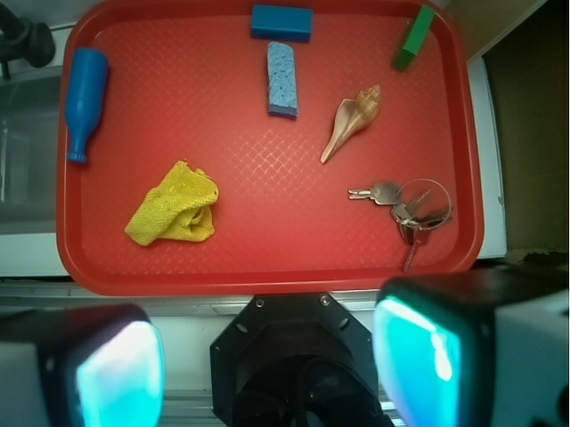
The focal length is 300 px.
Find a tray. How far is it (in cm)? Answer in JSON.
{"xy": [266, 205], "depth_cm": 26.6}
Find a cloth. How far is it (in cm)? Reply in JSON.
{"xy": [173, 206], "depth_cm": 21.6}
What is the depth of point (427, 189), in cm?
27.0
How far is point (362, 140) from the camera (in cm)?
27.2
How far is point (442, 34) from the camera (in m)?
0.272
